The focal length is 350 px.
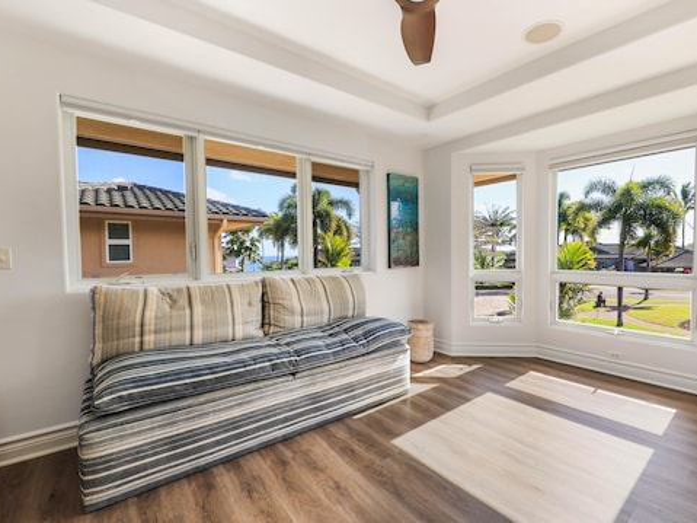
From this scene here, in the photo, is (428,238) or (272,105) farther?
(428,238)

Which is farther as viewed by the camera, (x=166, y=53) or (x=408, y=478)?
(x=166, y=53)

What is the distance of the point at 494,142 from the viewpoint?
3.43 m

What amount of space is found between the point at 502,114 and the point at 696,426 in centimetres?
277

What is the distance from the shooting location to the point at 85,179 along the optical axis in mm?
2498

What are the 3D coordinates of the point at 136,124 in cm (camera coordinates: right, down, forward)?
(-144, -94, 257)

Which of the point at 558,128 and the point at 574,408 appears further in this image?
the point at 558,128

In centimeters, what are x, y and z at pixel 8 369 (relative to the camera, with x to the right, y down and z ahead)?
(-194, 62, 222)

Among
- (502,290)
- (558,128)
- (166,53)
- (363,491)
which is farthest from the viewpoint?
(502,290)

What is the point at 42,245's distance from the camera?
2295mm

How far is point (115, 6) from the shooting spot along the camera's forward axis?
1921mm

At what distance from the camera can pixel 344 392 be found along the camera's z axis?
2.57 meters

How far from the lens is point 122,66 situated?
247 cm

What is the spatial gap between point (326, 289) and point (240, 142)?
141 cm

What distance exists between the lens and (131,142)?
2.63 meters

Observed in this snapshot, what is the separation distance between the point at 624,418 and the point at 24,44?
14.7 feet

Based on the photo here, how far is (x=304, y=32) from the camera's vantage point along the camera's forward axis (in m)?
2.28

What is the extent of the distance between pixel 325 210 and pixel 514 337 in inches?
99.4

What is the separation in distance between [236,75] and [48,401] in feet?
7.84

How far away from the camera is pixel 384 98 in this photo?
299cm

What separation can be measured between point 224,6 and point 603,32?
90.3 inches

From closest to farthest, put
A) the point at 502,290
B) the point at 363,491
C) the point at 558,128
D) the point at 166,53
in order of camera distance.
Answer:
1. the point at 363,491
2. the point at 166,53
3. the point at 558,128
4. the point at 502,290

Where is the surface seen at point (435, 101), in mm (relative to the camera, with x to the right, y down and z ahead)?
(827, -1483, 3182)
